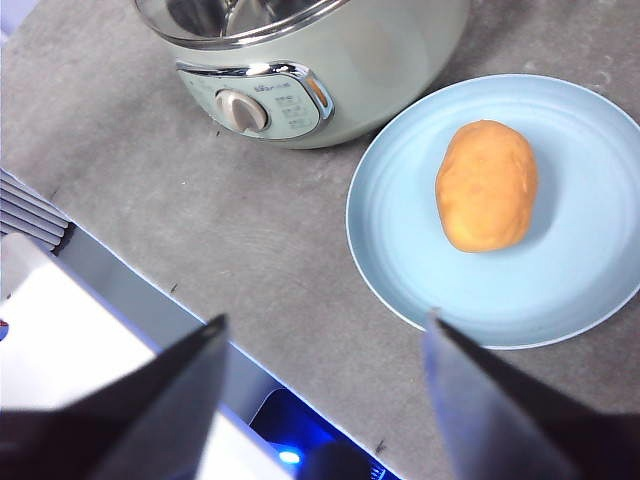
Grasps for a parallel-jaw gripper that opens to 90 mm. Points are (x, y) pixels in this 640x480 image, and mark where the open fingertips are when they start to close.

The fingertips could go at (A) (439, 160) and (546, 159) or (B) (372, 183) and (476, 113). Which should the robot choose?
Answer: A

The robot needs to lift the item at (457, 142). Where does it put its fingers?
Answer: [[424, 187], [554, 202]]

